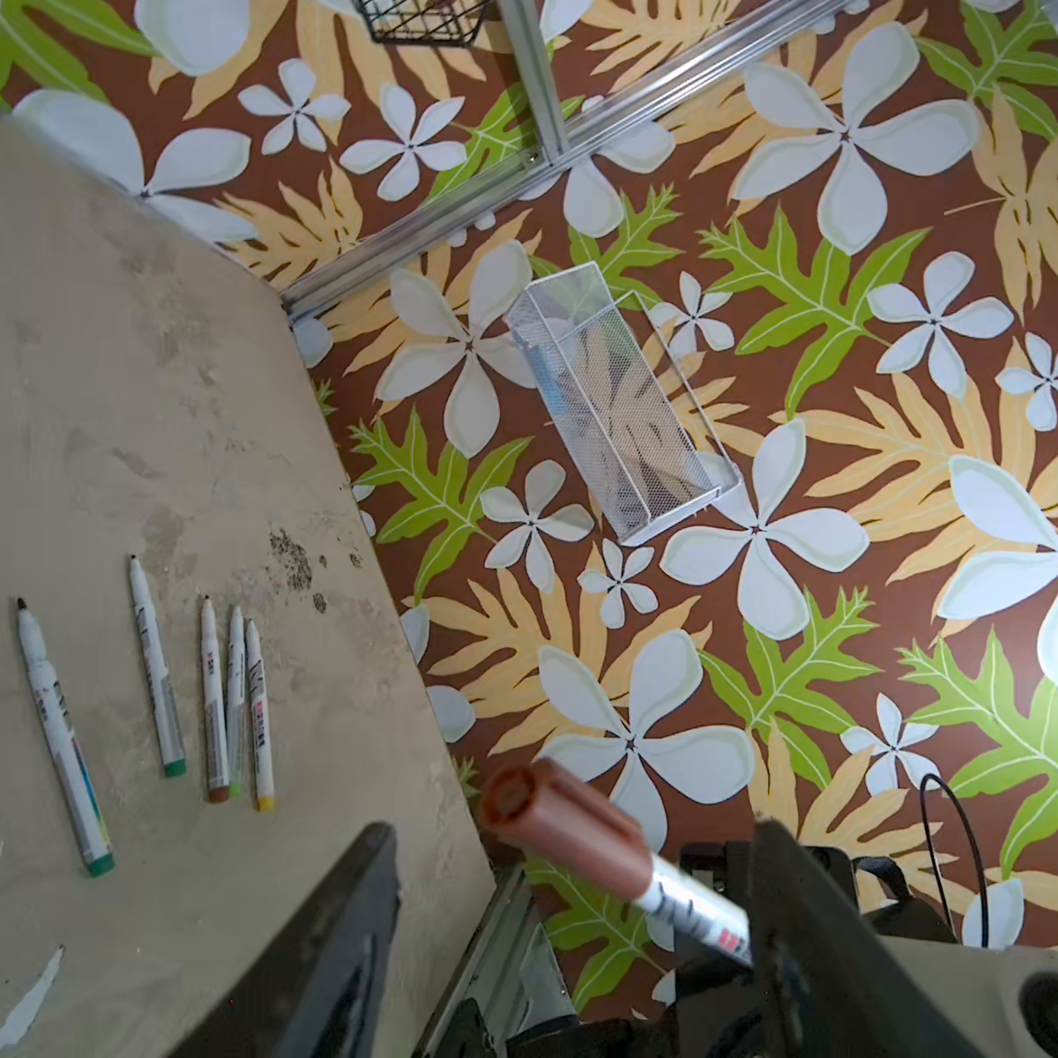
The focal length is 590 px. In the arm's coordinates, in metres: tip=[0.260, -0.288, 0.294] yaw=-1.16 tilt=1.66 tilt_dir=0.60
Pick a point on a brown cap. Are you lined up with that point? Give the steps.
Brown cap: pixel (545, 809)
Going straight down, the gripper lands: left of the image
Gap right in the image ≈ -0.007 m (as if seen from straight overhead; perspective puts the point's pixel right of the landing spot)
Gap up in the image ≈ 0.005 m
Image right, in the arm's axes = (cos(yaw), sin(yaw)) = (cos(-1.16), sin(-1.16)) = (0.399, -0.917)
Image up, in the arm's axes = (-sin(yaw), cos(yaw)) = (0.917, 0.399)
Move = gap right × image right + gap up × image up = -0.007 × (0.399, -0.917) + 0.005 × (0.917, 0.399) = (0.002, 0.008) m
Target = tip + move = (0.260, -0.288) + (0.002, 0.008) = (0.262, -0.280) m
Length of the move = √(0.002² + 0.008²) = 0.008 m
Lined up (within 0.02 m)? 0.008 < 0.02, so yes
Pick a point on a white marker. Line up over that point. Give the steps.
White marker: pixel (45, 685)
Going straight down, the gripper lands: left of the image
Gap right in the image ≈ -0.050 m (as if seen from straight overhead; perspective puts the point's pixel right of the landing spot)
Gap up in the image ≈ 0.192 m
Image right, in the arm's axes = (cos(yaw), sin(yaw)) = (cos(-1.16), sin(-1.16)) = (0.399, -0.917)
Image up, in the arm's axes = (-sin(yaw), cos(yaw)) = (0.917, 0.399)
Move = gap right × image right + gap up × image up = -0.050 × (0.399, -0.917) + 0.192 × (0.917, 0.399) = (0.156, 0.122) m
Target = tip + move = (0.260, -0.288) + (0.156, 0.122) = (0.416, -0.166) m
Length of the move = √(0.156² + 0.122²) = 0.198 m
Lined up to begin with (within 0.02 m)? 0.198 ≥ 0.02, so no
